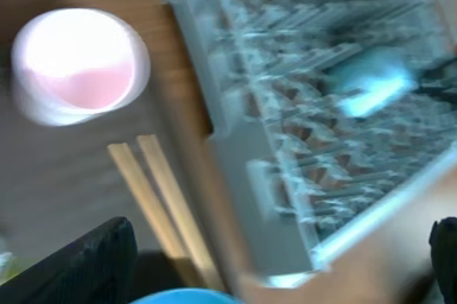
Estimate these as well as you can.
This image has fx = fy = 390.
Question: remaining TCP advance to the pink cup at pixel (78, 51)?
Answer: 201 millimetres

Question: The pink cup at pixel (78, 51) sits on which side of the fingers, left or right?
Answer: left

